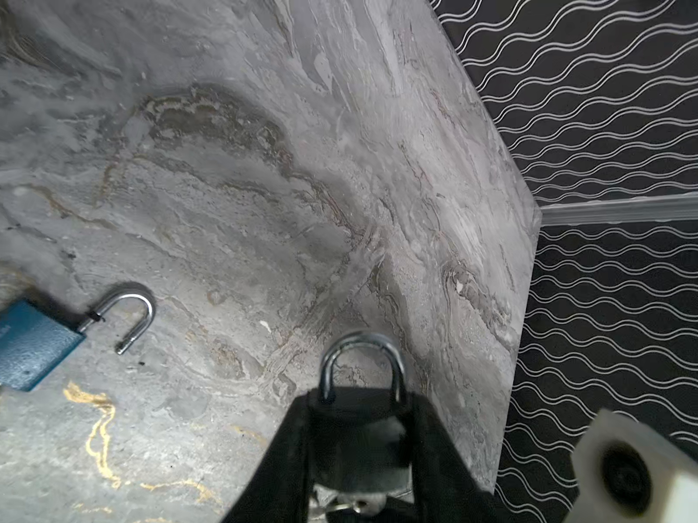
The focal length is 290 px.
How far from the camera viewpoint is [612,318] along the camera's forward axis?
22.88 inches

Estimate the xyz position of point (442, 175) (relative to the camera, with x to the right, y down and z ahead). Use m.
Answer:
(0.145, -0.124, 0.438)

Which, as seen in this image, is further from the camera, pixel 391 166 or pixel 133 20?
pixel 391 166

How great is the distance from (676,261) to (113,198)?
0.870 m

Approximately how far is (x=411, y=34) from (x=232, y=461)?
498 mm

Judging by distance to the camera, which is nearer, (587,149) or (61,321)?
(61,321)

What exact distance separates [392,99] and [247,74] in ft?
0.616

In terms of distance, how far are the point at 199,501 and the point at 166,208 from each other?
0.215 meters

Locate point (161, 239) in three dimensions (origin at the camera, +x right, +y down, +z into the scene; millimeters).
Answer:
(-135, -16, 219)

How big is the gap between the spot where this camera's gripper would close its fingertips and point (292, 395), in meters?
0.217

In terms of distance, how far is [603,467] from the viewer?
0.388 feet

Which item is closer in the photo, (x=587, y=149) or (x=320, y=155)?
(x=320, y=155)

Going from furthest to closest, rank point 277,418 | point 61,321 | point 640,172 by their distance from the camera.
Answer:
point 640,172
point 277,418
point 61,321

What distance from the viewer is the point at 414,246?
40.0cm

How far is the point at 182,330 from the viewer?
9.10 inches

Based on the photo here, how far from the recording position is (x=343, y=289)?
0.327 meters

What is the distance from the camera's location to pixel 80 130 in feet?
0.619

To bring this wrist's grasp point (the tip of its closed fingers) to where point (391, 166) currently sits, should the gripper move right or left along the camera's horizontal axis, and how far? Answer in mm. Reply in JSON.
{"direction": "right", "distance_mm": 51}

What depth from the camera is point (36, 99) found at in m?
0.176

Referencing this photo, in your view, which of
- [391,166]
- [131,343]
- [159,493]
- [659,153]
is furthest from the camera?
[659,153]

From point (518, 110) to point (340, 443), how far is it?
0.647m

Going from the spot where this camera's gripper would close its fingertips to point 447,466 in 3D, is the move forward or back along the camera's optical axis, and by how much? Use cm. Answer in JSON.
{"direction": "back", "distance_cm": 3.1}

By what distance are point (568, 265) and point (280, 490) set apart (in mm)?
827

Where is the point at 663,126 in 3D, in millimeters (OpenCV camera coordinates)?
(538, -215, 460)

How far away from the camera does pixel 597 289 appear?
2.031 ft

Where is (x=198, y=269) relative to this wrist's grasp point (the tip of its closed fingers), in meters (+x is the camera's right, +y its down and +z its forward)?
(-0.120, -0.041, 0.139)

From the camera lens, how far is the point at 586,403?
55.8cm
